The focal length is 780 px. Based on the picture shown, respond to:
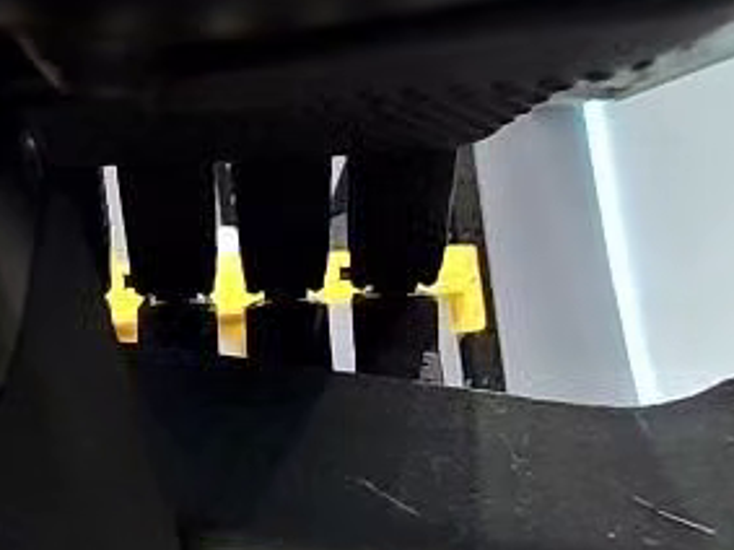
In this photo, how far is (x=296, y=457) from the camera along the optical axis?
8.8cm

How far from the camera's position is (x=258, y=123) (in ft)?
0.23

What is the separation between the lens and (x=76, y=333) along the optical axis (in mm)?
60

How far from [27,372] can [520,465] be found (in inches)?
2.35

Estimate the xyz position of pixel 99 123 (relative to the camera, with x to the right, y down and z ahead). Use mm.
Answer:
(-21, -12, 60)

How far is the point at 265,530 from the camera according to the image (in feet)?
0.27

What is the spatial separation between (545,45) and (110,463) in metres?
0.05

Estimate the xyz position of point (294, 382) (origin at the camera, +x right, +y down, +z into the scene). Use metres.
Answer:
(-0.009, 0.013, 0.096)

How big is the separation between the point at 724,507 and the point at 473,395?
0.03m

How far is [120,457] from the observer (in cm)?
6.5

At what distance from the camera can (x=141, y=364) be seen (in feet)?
0.30

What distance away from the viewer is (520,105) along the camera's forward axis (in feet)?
0.23

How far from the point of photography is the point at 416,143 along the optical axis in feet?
0.26

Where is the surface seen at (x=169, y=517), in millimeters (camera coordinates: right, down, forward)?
(-19, 24, 74)

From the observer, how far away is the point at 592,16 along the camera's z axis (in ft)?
0.19
